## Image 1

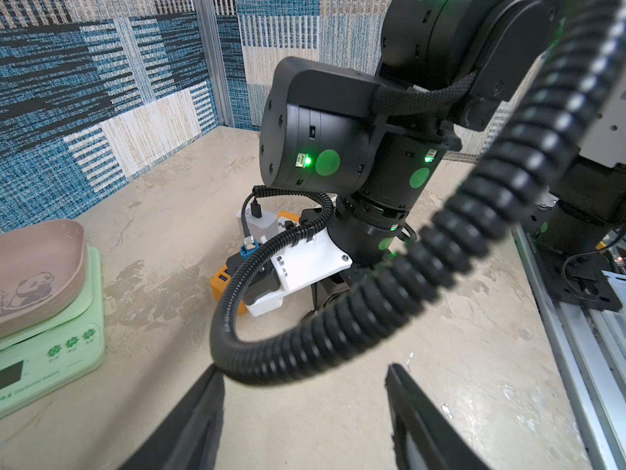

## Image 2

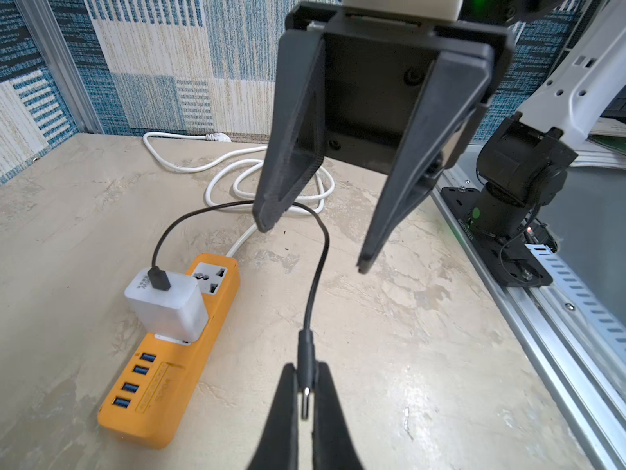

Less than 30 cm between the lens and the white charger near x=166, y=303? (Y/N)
Y
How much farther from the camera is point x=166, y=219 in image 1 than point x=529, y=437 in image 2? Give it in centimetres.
21.2 cm
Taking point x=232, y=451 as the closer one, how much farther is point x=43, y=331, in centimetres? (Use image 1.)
5.0 cm
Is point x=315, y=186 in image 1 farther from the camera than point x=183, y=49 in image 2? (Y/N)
N
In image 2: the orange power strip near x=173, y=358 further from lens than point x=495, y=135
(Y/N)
N
